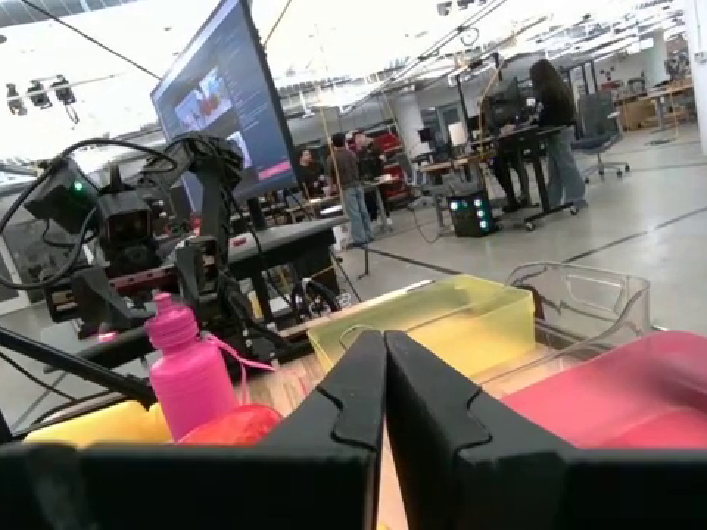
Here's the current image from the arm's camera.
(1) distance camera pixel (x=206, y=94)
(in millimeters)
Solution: About 1238 millimeters
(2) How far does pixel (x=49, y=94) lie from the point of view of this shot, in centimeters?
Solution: About 445.0 centimeters
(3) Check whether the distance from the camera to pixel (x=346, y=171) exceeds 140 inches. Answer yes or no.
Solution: Yes
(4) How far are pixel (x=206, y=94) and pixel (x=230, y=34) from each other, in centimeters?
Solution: About 21.4 centimeters
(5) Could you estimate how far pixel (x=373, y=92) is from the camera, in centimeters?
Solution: About 563.5 centimeters
